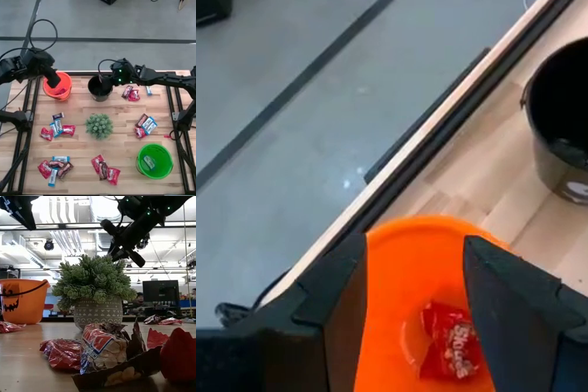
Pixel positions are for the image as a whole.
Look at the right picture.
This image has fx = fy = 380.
How far left or right should I steer the arm to line up with the red candy at pixel (450, 343)?
Options: 5cm right | 5cm left
=> 5cm right
Am I, at my fingertips, closer than 20cm to the orange bucket at pixel (408, 264)?
Options: Yes | No
=> No
In the approach direction, what's the distance between the fingertips and the red candy at pixel (450, 343)?
Options: 40cm | 19cm | 28cm | 13cm
=> 19cm
